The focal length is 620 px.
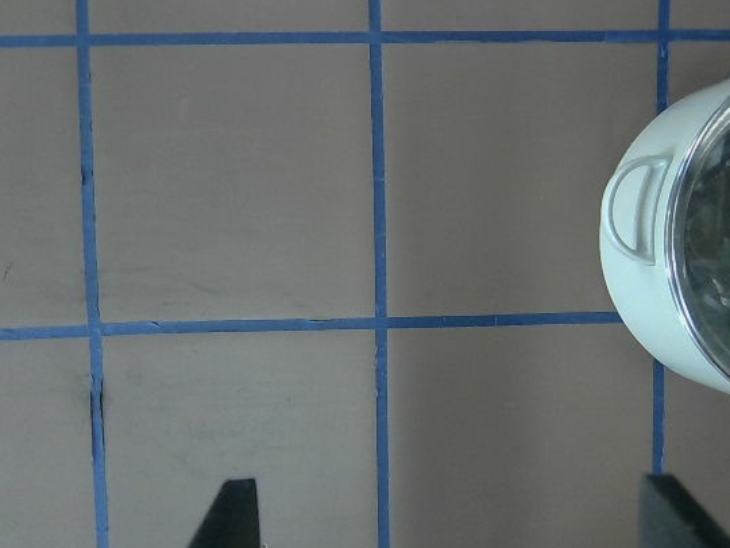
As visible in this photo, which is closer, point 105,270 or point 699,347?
point 699,347

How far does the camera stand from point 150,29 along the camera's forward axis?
1.706 ft

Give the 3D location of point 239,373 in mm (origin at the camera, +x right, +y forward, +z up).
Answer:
(-106, 538, -84)

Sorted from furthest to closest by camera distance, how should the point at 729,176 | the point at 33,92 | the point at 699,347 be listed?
the point at 33,92
the point at 729,176
the point at 699,347

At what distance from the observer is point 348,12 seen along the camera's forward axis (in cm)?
51.6

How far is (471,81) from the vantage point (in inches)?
20.37

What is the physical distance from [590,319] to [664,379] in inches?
3.34

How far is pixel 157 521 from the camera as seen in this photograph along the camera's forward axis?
548 millimetres

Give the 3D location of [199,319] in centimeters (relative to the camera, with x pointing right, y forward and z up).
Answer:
(-14.0, 53.6, -3.8)

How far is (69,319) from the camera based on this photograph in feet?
1.764

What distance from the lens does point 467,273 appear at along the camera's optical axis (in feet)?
1.733

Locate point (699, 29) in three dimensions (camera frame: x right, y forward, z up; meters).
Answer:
(0.283, 0.510, 0.207)

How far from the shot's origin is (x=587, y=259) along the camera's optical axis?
52.5cm

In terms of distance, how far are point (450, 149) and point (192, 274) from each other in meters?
0.241

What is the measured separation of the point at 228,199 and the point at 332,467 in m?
0.245

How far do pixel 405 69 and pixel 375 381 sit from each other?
265mm

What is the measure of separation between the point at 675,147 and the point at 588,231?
0.430 ft

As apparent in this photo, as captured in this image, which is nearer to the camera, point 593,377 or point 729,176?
point 729,176

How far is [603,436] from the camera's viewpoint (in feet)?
1.756

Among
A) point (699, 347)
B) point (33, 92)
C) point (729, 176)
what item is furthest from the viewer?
point (33, 92)

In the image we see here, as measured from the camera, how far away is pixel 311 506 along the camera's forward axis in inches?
21.45

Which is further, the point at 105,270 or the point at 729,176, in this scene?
the point at 105,270

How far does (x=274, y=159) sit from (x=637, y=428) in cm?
38.8
